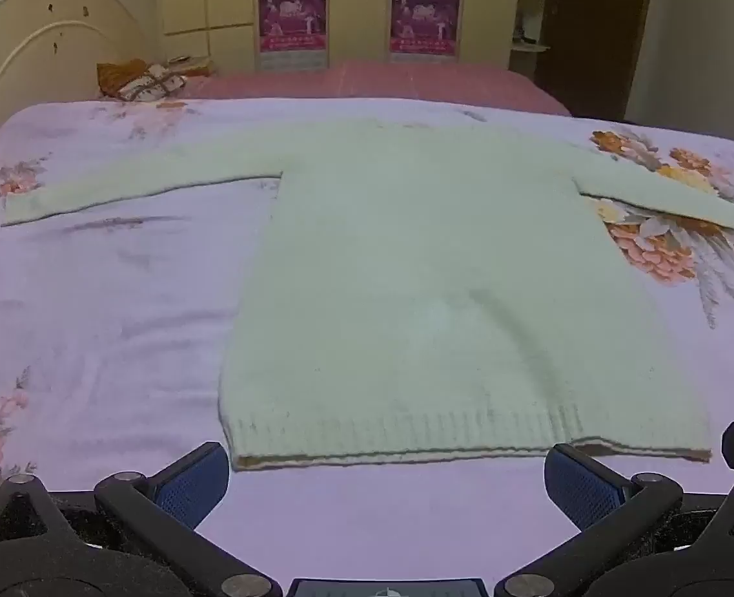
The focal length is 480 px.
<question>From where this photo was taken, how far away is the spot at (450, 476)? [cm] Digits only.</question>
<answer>25.8</answer>
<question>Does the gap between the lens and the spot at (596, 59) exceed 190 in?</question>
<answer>nope</answer>
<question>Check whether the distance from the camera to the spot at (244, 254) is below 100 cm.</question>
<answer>yep</answer>
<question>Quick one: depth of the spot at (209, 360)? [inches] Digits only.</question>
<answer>12.7</answer>
